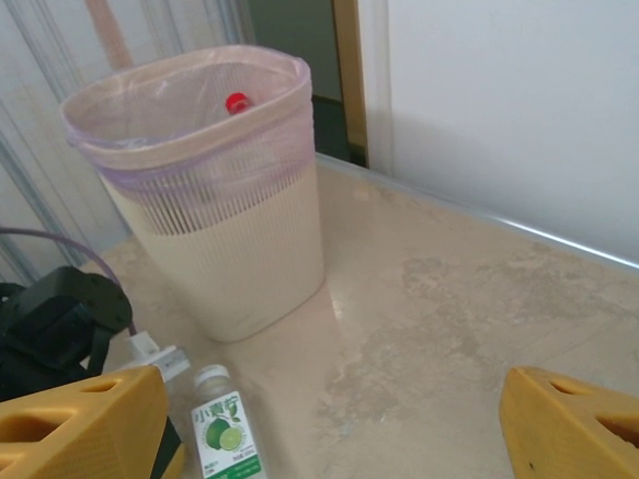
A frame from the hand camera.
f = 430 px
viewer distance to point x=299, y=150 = 46.0cm
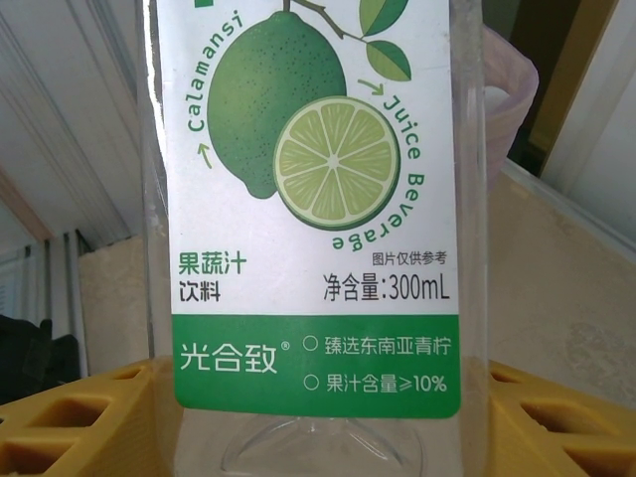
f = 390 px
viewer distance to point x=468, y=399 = 7.0cm
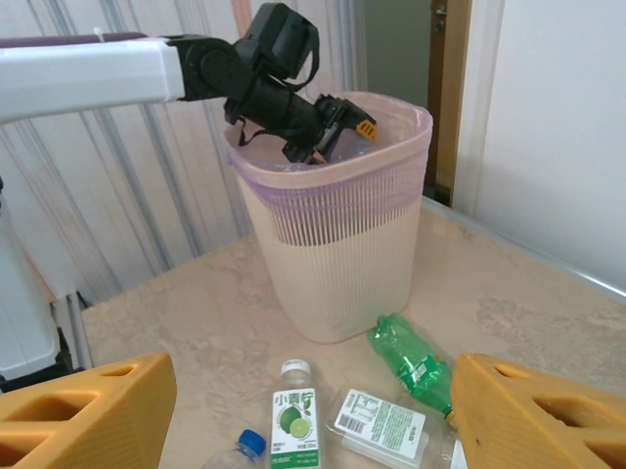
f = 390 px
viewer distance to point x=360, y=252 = 49.4cm
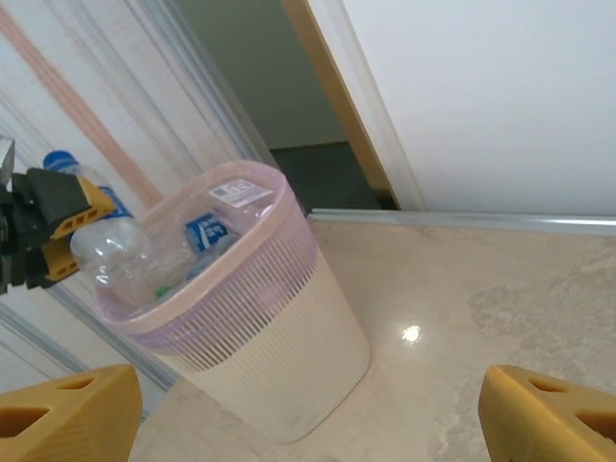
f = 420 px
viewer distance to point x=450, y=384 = 51.6cm
